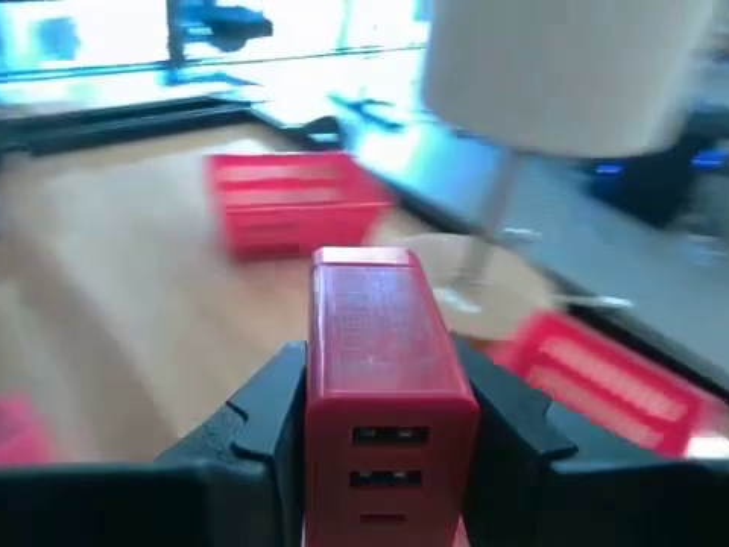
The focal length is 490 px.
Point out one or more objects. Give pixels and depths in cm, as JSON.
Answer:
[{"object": "red adapter", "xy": [388, 365], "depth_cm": 8.1}]

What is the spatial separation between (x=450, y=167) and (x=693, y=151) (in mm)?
1195

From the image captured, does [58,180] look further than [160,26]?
No

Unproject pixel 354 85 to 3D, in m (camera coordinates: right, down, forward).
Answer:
(-0.079, -1.411, 3.697)

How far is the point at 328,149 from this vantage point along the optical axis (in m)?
0.641

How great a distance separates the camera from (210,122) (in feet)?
2.190

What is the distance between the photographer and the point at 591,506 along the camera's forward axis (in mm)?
51

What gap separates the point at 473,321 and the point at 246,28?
3.050 metres

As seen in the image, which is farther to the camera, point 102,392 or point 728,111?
point 728,111

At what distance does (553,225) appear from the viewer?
2499mm

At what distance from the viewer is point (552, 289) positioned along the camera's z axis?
40.7 cm

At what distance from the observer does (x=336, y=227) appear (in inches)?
17.12

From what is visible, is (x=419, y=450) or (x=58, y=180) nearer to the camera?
(x=419, y=450)

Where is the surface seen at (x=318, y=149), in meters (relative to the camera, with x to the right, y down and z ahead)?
(-0.061, -0.160, 0.635)

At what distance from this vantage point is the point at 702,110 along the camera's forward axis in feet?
8.027

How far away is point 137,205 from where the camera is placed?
18.92 inches

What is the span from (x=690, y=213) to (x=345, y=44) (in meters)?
2.659

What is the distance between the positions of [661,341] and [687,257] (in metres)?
2.406
